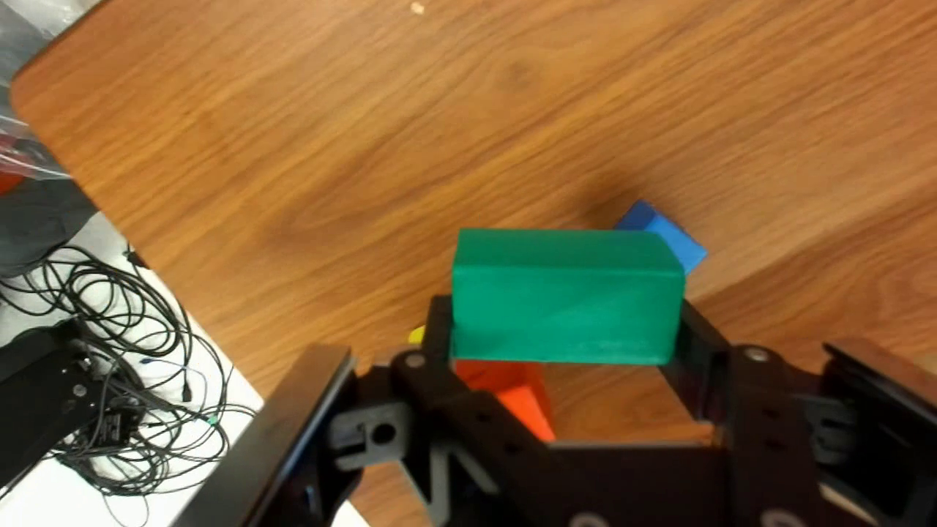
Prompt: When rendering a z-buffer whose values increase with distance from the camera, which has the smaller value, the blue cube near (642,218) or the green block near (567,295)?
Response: The green block.

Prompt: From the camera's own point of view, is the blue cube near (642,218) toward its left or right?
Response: Right.

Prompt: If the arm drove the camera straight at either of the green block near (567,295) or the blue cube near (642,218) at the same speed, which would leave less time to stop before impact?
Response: The green block.

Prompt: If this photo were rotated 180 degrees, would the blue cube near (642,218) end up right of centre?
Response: No.

